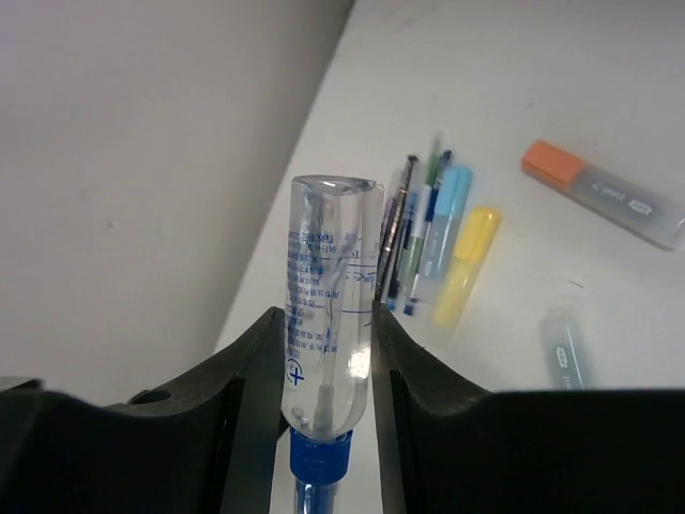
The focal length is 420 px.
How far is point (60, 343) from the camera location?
520 millimetres

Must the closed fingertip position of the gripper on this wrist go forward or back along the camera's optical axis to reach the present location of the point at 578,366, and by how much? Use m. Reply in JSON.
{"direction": "forward", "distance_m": 0.119}

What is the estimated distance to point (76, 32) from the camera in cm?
43.2

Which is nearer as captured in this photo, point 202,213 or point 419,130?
point 419,130

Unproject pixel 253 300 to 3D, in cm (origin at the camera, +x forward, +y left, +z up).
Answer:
(55.7, 12.0, -5.3)

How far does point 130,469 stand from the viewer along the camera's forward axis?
49 mm

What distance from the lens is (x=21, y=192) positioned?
0.448 meters

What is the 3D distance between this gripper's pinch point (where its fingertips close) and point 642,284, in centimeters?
21.1

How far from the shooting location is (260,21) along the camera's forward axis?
0.537 meters

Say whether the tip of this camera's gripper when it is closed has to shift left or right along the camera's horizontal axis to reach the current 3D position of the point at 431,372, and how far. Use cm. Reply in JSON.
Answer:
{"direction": "right", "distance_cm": 2.3}

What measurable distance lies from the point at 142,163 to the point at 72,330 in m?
0.227

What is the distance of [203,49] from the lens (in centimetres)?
50.8

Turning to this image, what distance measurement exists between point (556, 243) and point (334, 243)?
22.5 centimetres

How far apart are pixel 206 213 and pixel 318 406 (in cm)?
48.5

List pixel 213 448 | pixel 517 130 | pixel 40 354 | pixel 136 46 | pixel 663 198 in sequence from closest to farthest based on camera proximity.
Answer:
pixel 213 448
pixel 663 198
pixel 517 130
pixel 136 46
pixel 40 354

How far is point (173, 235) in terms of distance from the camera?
56.0 centimetres

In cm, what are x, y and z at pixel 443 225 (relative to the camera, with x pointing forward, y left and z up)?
(34.9, -8.2, 2.8)

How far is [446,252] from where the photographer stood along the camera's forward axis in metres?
0.345

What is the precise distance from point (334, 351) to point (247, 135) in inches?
19.60

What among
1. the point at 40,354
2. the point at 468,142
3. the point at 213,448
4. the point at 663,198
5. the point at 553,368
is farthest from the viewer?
the point at 40,354

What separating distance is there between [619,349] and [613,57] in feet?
0.653

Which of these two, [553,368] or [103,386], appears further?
[103,386]

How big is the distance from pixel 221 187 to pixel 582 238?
45.0 centimetres

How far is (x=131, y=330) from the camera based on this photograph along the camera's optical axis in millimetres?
568

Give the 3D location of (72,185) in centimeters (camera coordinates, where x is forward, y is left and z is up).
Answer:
(47.3, 30.8, 8.4)

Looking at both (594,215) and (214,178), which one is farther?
(214,178)

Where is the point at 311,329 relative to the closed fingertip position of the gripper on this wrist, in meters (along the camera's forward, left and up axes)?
(-0.013, 0.005, -0.003)
